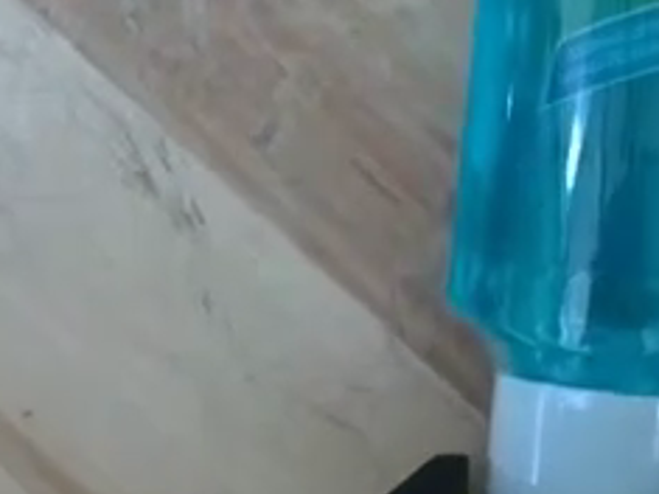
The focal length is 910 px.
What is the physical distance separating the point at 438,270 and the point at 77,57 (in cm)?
5.1

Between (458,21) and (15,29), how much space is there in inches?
2.13

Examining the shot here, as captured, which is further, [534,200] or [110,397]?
[110,397]

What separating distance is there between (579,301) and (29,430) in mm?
70

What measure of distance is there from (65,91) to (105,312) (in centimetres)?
2.7

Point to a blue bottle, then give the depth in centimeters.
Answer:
(643, 79), 8.3 centimeters

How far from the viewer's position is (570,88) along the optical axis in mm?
85

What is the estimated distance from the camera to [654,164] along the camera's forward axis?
8.2 cm

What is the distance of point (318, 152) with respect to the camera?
0.358 feet

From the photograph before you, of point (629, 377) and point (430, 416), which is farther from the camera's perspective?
point (430, 416)

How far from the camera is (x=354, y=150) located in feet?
0.354

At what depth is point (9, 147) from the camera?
4.70 inches

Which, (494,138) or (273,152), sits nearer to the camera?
(494,138)

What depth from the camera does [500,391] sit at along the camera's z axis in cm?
9.1

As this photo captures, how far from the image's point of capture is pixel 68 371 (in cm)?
11.6

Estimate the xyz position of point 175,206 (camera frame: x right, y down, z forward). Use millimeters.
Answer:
(-18, -5, 113)

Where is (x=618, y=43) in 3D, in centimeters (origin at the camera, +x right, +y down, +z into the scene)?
(2.7, -1.9, 8.3)

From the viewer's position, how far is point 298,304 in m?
0.109
